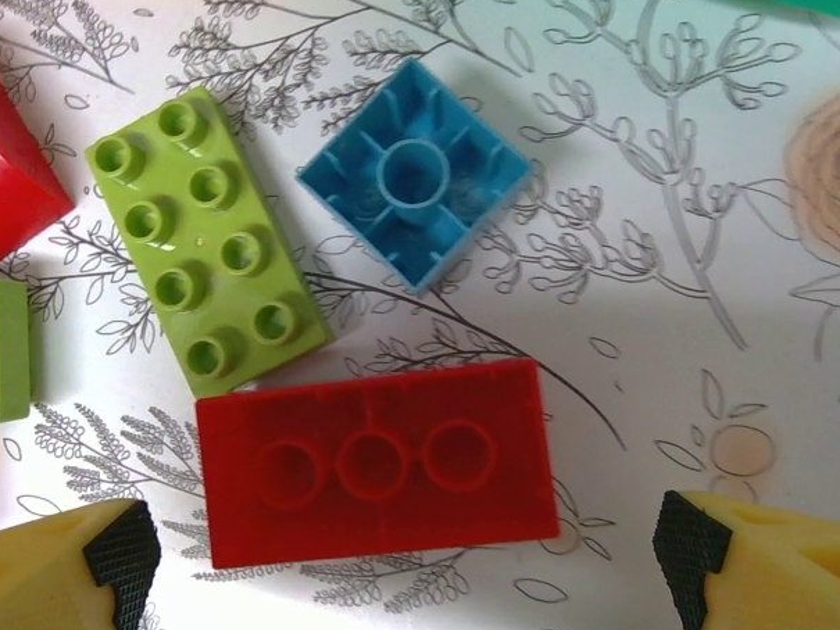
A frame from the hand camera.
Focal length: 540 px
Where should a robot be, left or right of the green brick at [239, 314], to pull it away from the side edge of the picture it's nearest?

Right.

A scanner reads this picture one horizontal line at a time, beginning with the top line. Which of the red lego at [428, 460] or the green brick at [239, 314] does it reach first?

The green brick.

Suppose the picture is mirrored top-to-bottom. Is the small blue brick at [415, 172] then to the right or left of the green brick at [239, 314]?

Right.

